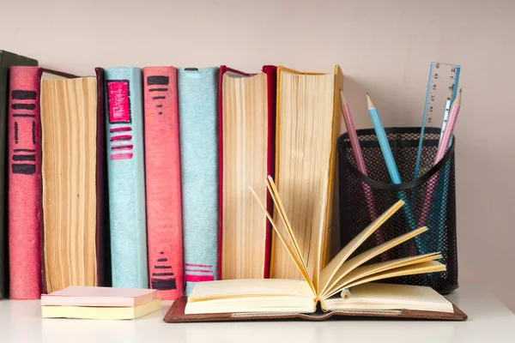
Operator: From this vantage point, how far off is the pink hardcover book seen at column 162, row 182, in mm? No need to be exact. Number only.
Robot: 853
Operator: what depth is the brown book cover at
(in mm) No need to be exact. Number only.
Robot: 768
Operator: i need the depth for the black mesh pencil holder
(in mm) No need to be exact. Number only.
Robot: 839
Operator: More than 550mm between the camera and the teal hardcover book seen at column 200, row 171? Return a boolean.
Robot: true
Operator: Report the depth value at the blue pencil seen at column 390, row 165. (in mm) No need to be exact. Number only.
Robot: 860
